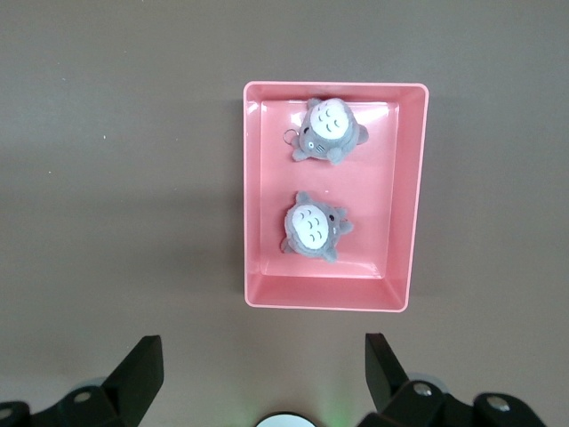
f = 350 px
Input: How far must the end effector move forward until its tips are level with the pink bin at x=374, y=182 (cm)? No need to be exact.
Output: Still 41 cm.
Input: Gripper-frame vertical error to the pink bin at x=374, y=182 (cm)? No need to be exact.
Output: Move the gripper 7 cm up.
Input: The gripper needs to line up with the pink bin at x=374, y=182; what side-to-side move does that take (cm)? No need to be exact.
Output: My estimate is 16 cm right.
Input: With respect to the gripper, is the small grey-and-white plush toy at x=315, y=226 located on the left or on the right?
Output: Looks like right.
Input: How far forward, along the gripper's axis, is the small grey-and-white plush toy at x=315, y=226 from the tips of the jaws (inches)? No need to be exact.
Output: 14 in.
